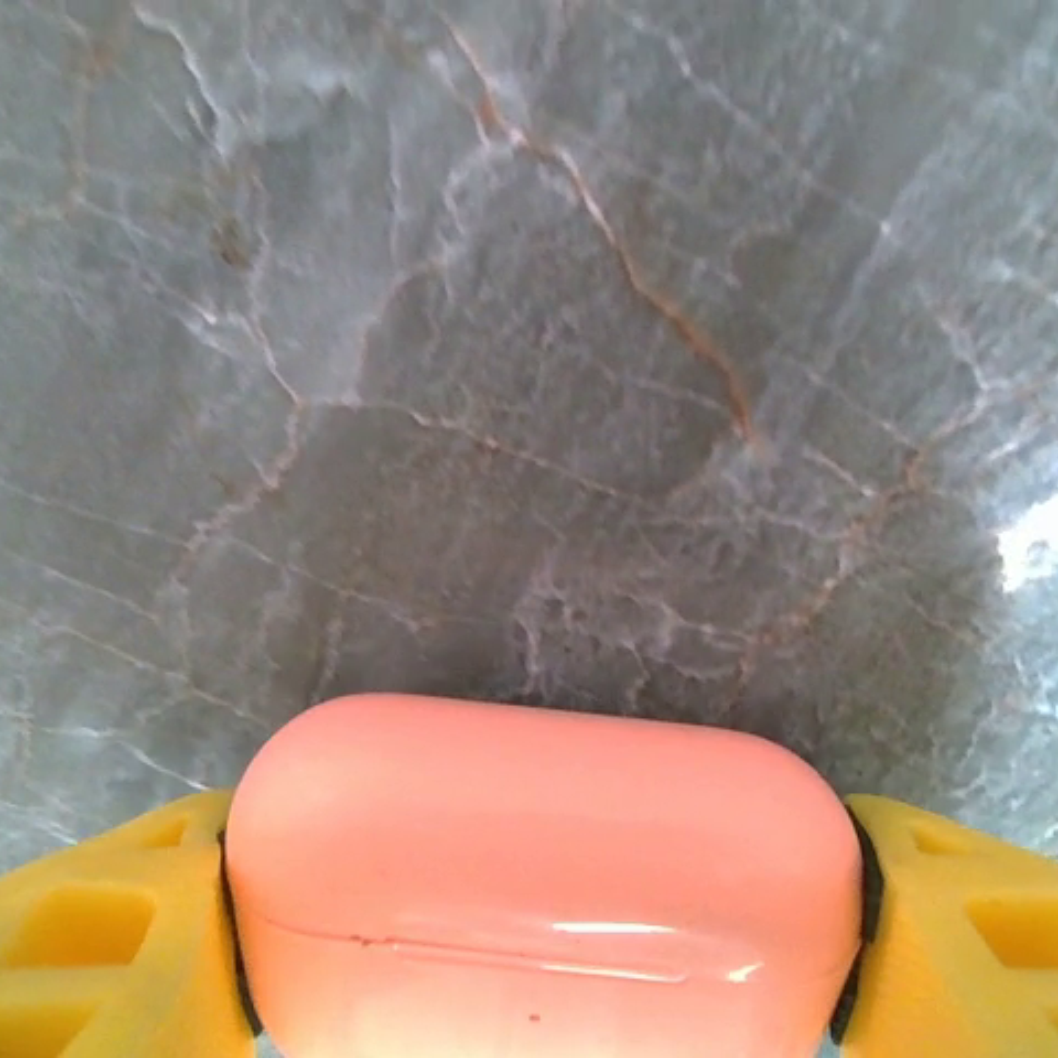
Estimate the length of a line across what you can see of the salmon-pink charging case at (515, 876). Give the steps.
Real size ≈ 5.4 cm
Opposite edges: (230, 876), (858, 876)
Size in pixels = 858 - 230 = 628 px
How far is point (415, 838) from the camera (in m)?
0.07
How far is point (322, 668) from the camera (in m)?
0.10
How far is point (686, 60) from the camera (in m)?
0.07
